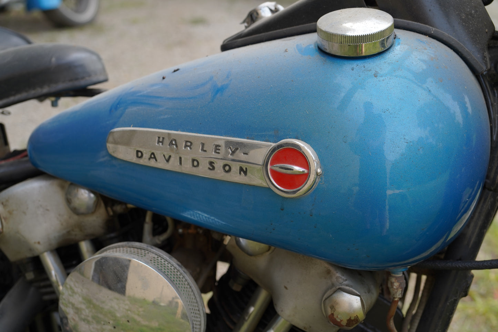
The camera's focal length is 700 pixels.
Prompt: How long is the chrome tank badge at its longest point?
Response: 256 mm

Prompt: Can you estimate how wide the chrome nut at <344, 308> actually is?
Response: 49 mm

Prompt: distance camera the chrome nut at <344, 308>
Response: 844 mm

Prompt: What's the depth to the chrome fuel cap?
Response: 795 mm

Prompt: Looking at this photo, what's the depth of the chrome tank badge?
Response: 828 mm

